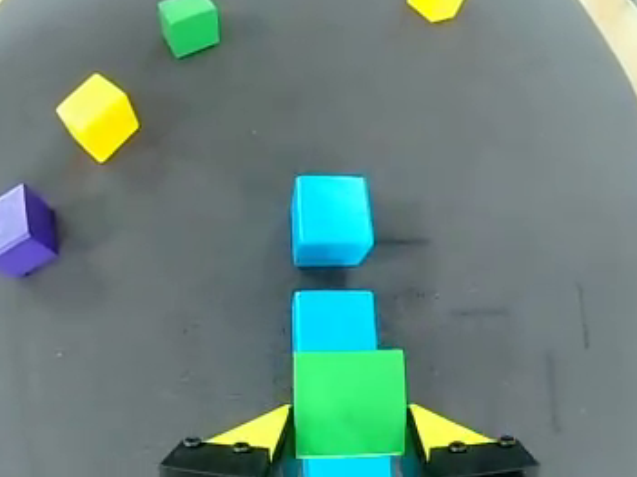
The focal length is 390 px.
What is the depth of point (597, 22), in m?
1.90
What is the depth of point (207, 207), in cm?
17.0
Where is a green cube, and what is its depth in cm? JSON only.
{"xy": [349, 399], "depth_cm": 9.5}
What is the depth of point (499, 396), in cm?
17.5
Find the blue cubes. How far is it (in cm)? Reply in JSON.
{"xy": [331, 218], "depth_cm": 15.0}
